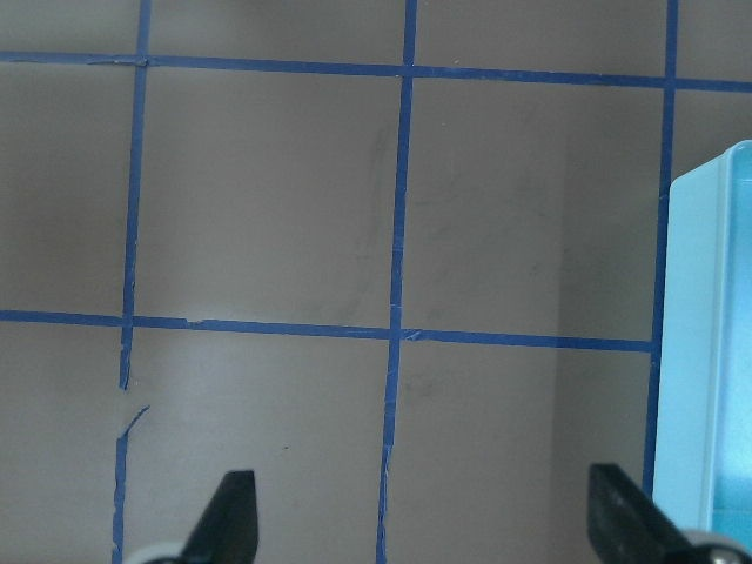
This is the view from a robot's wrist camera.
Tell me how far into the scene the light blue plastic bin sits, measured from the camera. about 406mm
